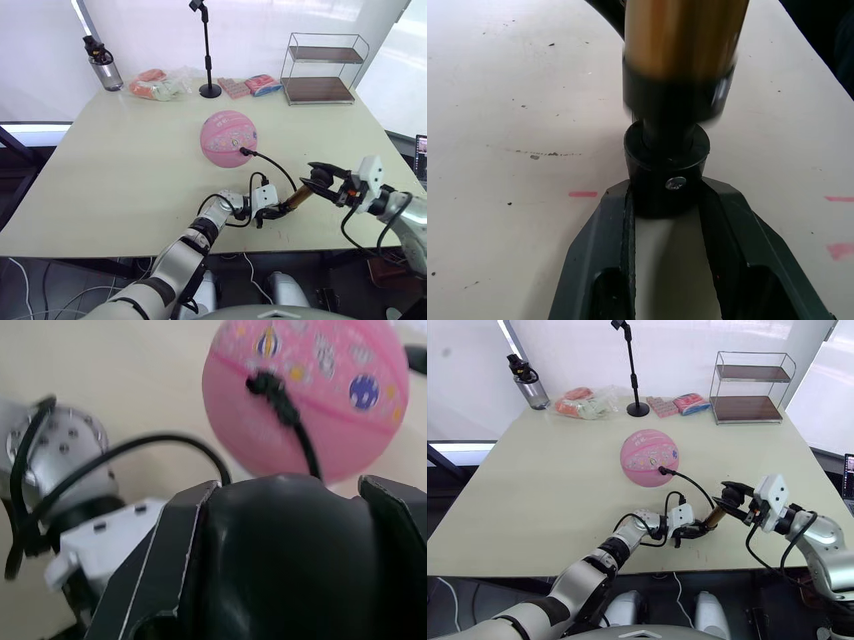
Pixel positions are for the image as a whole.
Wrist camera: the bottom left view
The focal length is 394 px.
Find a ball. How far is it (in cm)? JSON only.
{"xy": [308, 381], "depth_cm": 26.3}
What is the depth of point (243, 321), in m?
0.285
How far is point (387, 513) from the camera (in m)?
0.077
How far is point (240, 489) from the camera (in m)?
0.080
